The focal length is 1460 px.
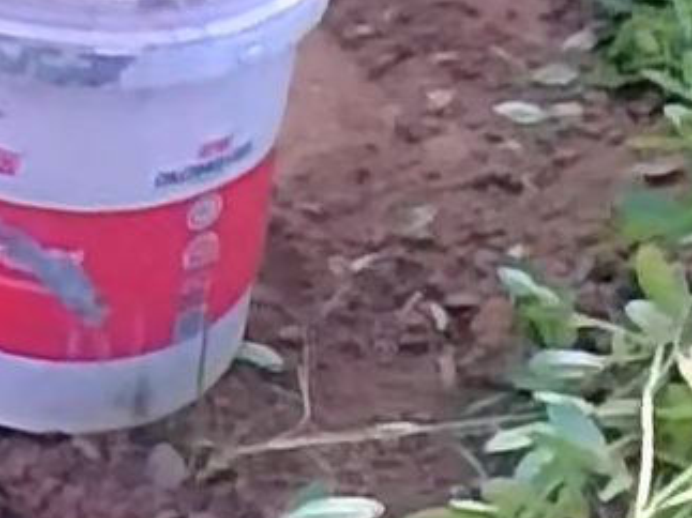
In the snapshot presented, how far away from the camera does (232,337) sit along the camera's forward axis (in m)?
1.070

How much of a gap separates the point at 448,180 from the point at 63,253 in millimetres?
460

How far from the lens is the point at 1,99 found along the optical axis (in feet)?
2.856

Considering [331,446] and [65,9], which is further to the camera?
[331,446]

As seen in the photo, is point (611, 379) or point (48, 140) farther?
point (611, 379)

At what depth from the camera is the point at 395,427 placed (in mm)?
1078

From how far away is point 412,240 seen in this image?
4.093 feet

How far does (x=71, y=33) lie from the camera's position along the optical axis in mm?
829

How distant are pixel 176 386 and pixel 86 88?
0.275 meters

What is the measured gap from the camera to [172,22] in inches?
33.34

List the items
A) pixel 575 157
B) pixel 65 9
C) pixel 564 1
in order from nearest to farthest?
pixel 65 9, pixel 575 157, pixel 564 1

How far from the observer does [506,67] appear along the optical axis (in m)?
1.473

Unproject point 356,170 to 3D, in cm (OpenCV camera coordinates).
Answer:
(1.0, -8.1, 132.3)

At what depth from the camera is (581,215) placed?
1.264 metres

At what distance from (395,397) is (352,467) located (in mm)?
86

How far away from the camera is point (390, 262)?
48.06 inches

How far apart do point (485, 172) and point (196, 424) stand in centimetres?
40.0

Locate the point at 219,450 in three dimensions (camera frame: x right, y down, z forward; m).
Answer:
(-0.090, 0.137, 1.048)

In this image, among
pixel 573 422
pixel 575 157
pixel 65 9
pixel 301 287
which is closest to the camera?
pixel 65 9

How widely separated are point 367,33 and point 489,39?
0.424 feet

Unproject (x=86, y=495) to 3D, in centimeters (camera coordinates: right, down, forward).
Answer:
(-18.2, 16.6, 103.6)

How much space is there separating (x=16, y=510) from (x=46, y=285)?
17.2 cm

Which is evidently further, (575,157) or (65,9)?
(575,157)
